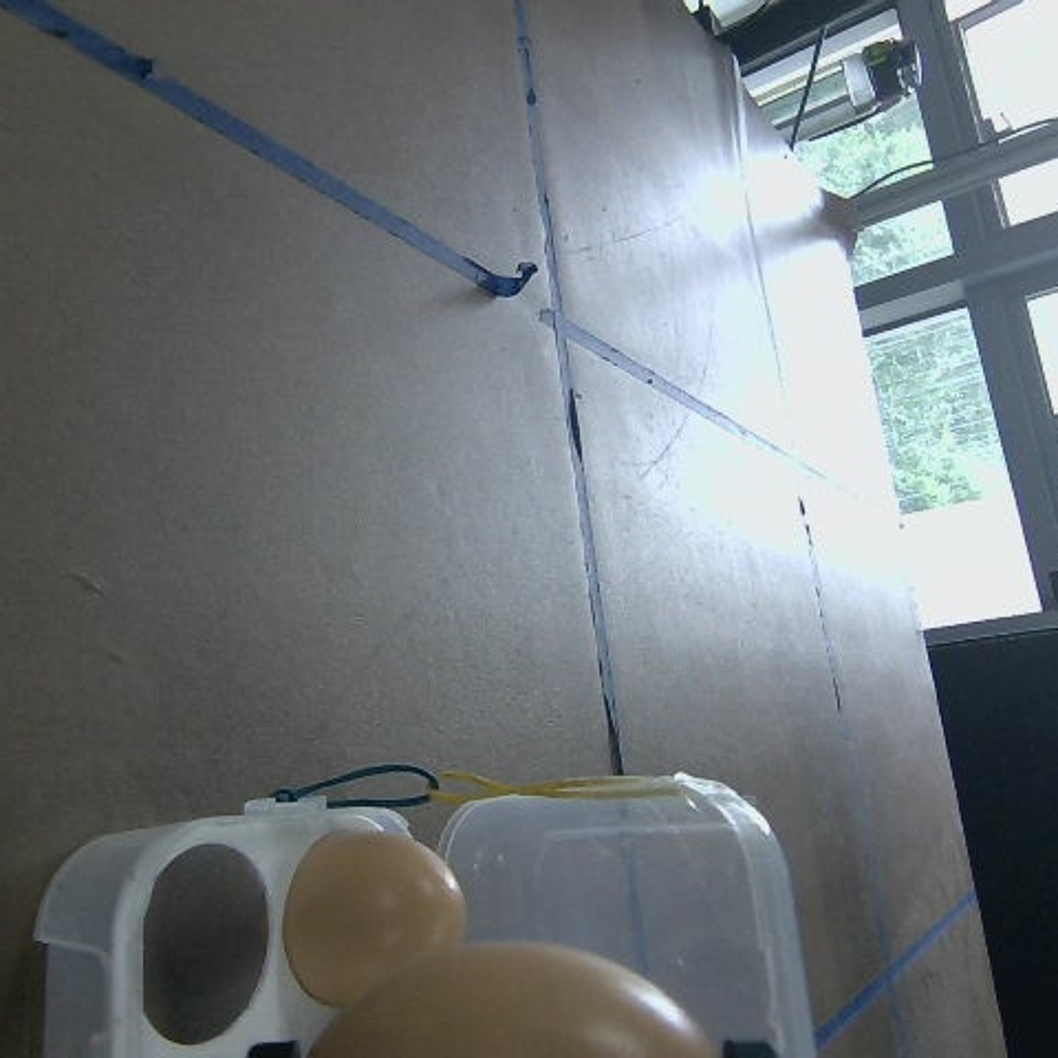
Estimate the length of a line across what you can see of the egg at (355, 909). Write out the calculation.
Physical span ≈ 4.4 cm
Edges: (284, 949), (442, 861)
Span in the image = √((442 − 284)² + (949 − 861)²) = 181 px
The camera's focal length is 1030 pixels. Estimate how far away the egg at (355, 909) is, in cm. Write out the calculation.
Distance = focal length × physical span ÷ span in the image = 1030 × 4.4 ÷ 181 = 25.0 cm
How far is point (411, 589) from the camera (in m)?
0.381
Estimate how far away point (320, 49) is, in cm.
40.8
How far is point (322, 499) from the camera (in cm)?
35.0
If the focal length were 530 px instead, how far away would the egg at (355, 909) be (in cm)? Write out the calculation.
Distance = focal length × physical span ÷ span in the image = 530 × 4.4 ÷ 181 = 12.9 cm
